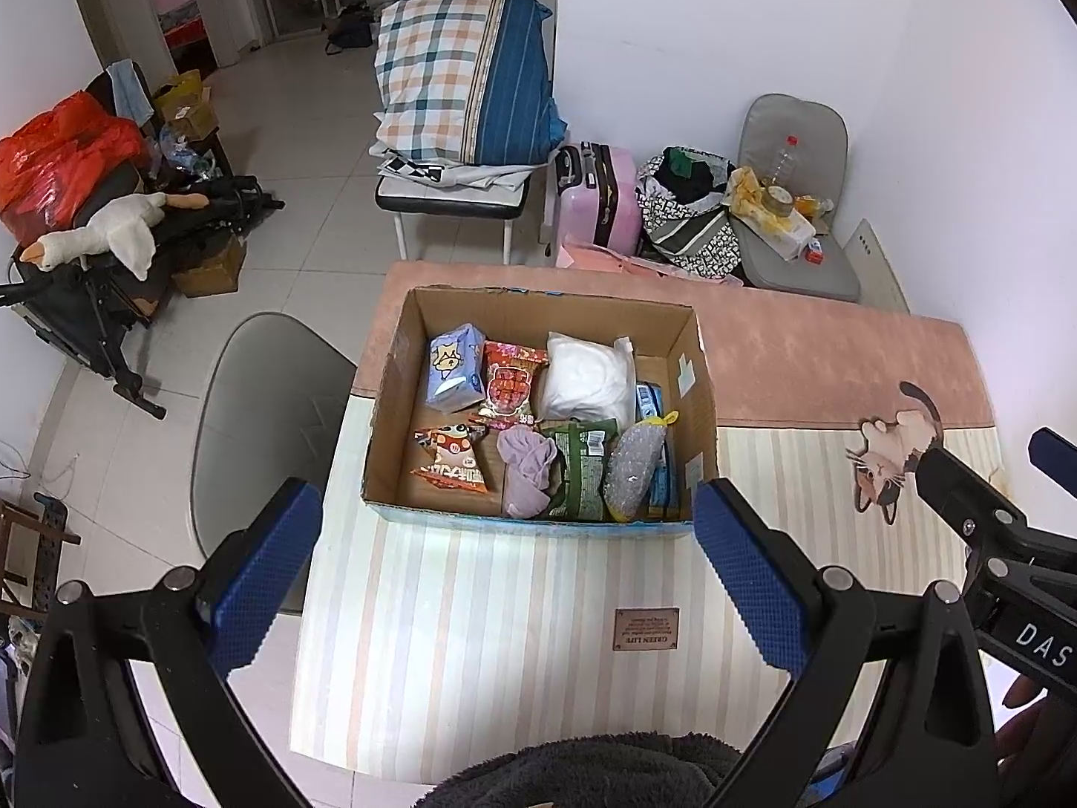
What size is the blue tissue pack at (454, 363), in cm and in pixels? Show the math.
Physical span ≈ 10.5 cm
Edges: (454, 411), (455, 328)
Span in pixels = √((455 − 454)² + (411 − 328)²) = 83 px
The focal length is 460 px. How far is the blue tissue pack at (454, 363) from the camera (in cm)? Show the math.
Distance = focal length × physical span / span in pixels = 460 × 10.5 / 83 = 58.2 cm
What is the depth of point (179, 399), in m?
1.372
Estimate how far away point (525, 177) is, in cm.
123.0
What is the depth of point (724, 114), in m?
1.118
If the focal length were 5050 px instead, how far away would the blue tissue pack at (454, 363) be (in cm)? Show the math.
Distance = focal length × physical span / span in pixels = 5050 × 10.5 / 83 = 638.9 cm
